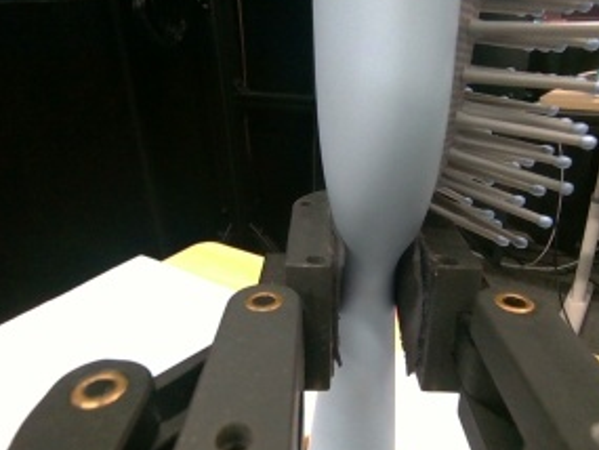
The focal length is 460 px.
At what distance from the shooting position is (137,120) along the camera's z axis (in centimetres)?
125.3

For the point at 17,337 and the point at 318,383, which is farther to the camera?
the point at 17,337

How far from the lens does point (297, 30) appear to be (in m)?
1.25

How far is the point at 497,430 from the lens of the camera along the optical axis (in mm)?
66

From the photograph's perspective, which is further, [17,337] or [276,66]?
[276,66]

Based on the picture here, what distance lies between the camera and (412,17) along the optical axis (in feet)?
0.21

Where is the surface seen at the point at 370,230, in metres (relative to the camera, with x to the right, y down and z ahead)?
(0.013, 0.001, 0.082)

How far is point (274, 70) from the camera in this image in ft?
4.34

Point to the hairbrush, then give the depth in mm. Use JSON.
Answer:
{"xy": [377, 127], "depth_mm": 71}

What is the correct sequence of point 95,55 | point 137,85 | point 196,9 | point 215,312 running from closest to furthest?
point 215,312
point 95,55
point 137,85
point 196,9

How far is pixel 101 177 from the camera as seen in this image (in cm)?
120.7

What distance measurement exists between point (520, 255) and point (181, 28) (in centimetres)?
142.6

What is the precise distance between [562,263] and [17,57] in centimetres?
176.8

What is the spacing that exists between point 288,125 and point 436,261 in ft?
4.32

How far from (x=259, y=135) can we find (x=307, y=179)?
199 mm

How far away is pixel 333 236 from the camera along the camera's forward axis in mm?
85

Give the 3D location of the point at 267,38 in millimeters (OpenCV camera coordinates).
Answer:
(-87, -526, 1290)

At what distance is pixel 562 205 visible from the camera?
58.08 inches
